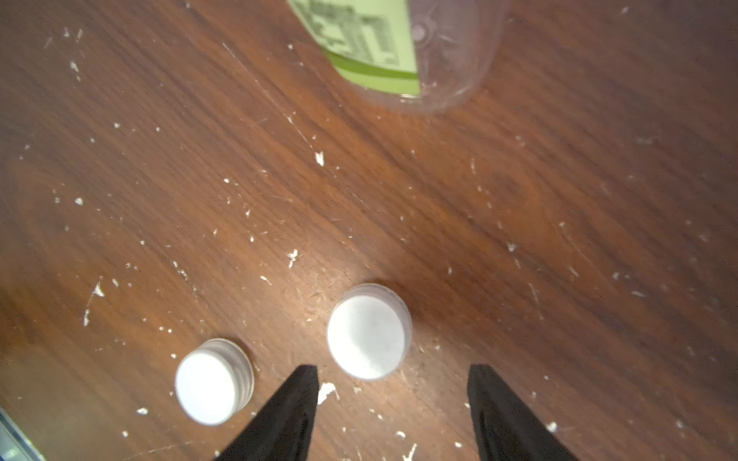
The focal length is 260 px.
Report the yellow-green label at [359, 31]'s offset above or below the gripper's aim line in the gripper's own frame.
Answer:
You'd move 10.1 cm up.
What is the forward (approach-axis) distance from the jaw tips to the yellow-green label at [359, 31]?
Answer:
About 1.9 cm along the axis.
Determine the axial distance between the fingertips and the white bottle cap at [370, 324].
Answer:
I'd say 2.5 cm.
